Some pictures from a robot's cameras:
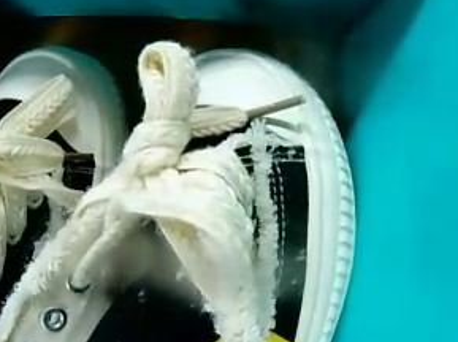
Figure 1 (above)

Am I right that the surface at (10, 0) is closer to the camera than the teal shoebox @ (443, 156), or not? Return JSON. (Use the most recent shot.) {"result": false}
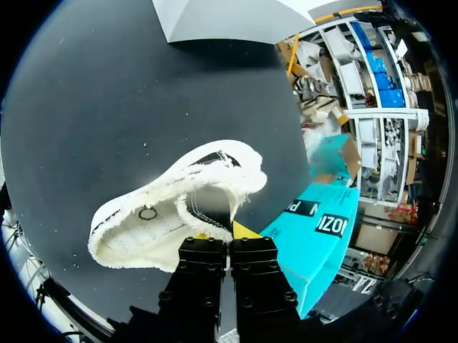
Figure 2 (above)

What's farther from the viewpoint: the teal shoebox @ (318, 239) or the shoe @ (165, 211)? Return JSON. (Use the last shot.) {"result": "teal shoebox"}
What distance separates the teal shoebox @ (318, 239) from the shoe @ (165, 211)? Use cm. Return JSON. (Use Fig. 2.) {"result_cm": 25.9}
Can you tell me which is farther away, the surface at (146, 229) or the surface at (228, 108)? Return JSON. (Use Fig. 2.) {"result": "surface at (228, 108)"}
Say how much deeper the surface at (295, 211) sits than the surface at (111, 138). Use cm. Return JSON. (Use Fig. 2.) {"result_cm": 17.9}
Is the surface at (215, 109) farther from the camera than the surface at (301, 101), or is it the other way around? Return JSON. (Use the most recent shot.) {"result": "surface at (301, 101)"}
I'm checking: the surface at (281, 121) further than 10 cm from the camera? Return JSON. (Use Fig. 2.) {"result": true}
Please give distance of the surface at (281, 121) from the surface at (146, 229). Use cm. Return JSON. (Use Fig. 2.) {"result_cm": 32.3}
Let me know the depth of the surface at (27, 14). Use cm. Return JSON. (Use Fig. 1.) {"result_cm": 19.3}
